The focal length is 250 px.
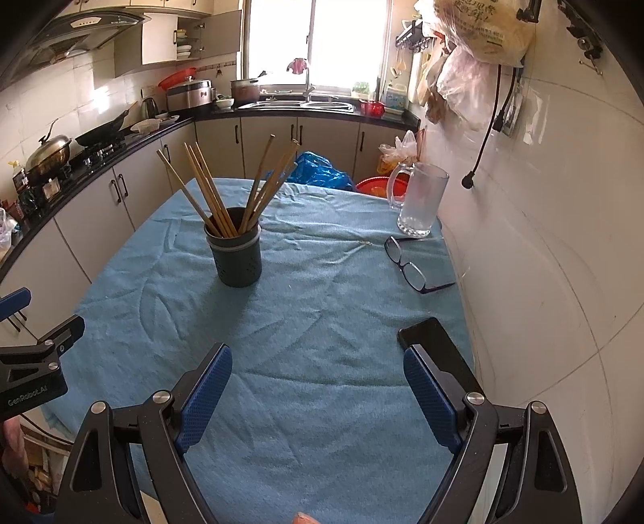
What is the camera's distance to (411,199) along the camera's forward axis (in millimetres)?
472

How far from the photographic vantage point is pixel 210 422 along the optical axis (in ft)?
0.772

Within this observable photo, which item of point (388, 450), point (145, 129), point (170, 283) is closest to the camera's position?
point (388, 450)

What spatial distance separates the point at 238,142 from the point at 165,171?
0.507 metres

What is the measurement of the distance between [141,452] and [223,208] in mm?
359

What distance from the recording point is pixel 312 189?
614 mm

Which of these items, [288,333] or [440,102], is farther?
[440,102]

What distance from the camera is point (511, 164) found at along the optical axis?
38.7 centimetres

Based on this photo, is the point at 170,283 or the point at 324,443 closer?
the point at 324,443

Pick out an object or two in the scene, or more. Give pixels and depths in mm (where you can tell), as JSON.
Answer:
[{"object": "chopsticks", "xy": [209, 189], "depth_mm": 317}, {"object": "glass mug", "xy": [421, 201]}, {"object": "black phone", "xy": [435, 343], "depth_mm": 324}]

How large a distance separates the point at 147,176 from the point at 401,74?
1728mm

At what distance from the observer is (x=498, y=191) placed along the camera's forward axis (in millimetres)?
453

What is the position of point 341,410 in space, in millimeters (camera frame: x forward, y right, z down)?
(263, 28, 157)

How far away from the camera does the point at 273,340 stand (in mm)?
323

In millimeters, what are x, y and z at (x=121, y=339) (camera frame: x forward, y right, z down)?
(285, -303, 95)

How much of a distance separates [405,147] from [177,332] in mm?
1198

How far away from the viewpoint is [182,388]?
0.077 m

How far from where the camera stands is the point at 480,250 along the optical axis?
53.5cm
